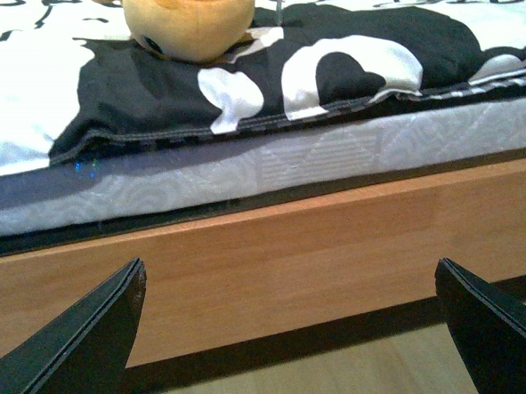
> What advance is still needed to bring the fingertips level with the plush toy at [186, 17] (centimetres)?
The plush toy at [186, 17]: 19.1 centimetres.
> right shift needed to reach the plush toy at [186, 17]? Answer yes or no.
No
